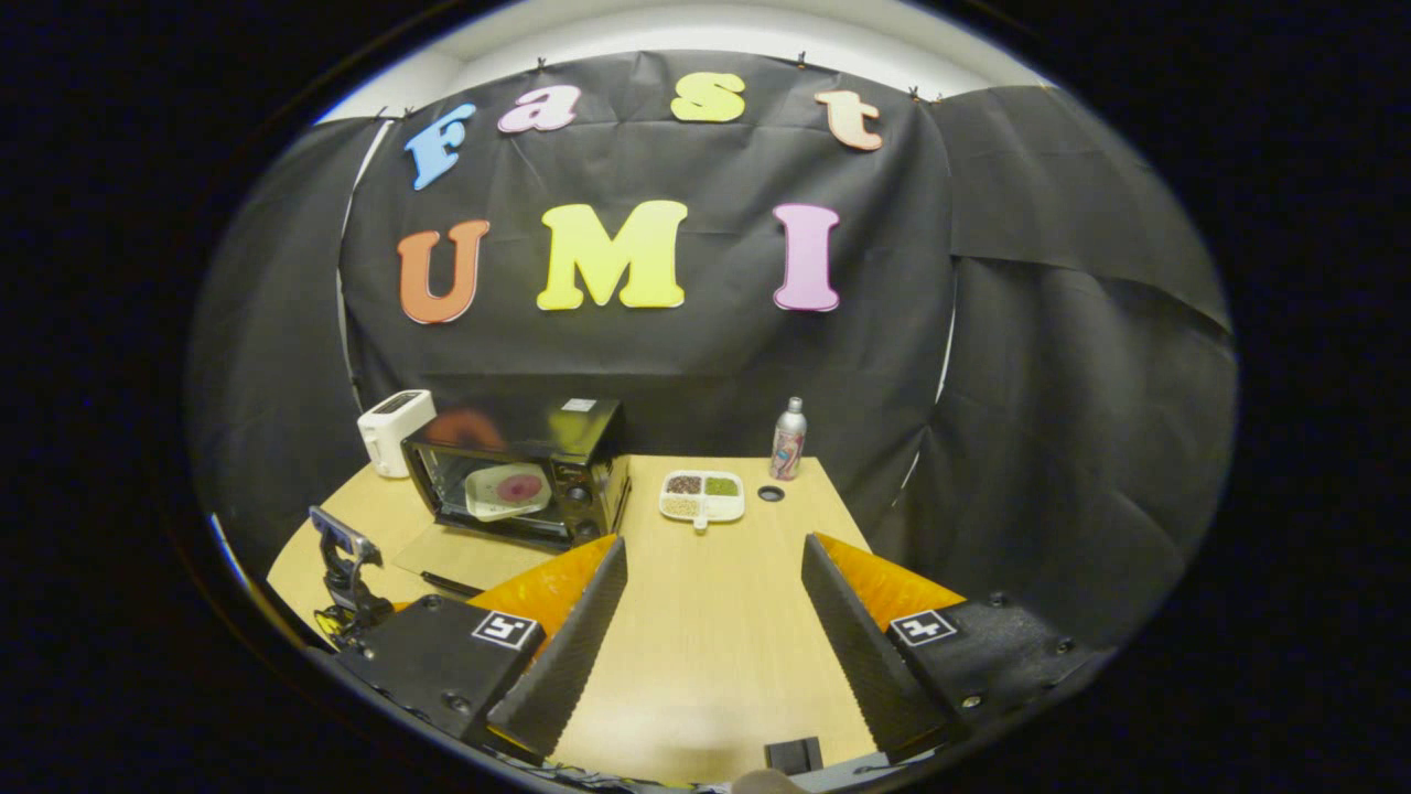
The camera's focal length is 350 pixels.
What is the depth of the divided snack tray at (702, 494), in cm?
64.6
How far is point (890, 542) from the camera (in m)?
0.99
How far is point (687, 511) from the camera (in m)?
0.59
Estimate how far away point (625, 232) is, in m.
0.71
